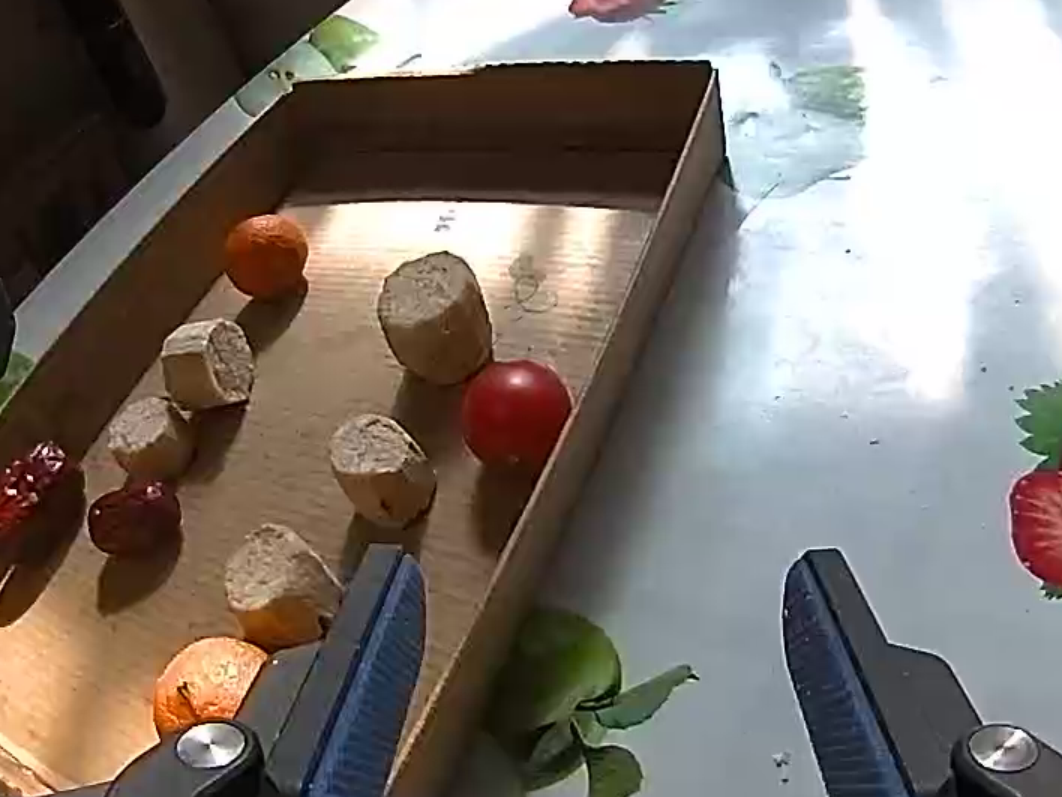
1. Which direction, as seen by the camera, would carry the red tomato near (516,406) toward the wrinkled red date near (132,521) rather than away from it: left or right?
left
2. Suppose the orange near (266,249) and the red tomato near (516,406) swapped spots. In the image, which side of the red tomato near (516,406) would the orange near (266,249) then be on: right or left?
right
3. To slide the wrinkled red date to the nearest side edge of the photo, which way should it move, left or right?
left
